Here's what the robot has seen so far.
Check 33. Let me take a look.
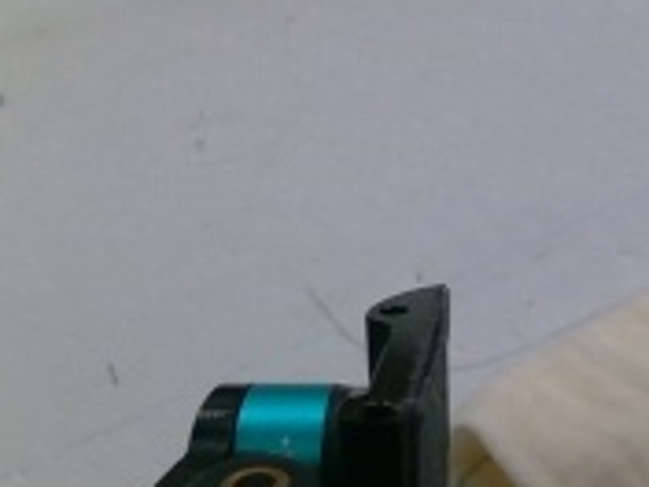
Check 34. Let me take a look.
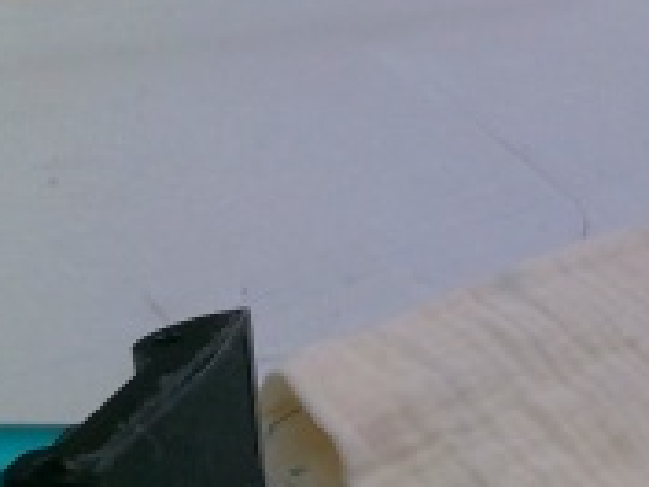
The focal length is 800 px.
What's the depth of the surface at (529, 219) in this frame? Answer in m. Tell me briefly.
Somewhere near 0.260 meters.

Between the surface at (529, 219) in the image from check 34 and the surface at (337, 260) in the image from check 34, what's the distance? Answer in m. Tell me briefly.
0.069 meters

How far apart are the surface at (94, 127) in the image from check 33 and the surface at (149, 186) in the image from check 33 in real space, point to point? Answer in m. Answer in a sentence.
It's about 0.030 meters.

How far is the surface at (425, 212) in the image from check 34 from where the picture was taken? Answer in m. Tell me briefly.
0.259 meters or so.

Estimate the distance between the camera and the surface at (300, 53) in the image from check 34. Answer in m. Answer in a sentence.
The depth is 0.343 meters.

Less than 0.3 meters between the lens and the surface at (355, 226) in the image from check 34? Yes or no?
yes

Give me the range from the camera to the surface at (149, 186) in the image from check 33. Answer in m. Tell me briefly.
Close to 0.208 meters.

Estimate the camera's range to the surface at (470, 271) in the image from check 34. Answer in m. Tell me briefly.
Looks like 0.237 meters.

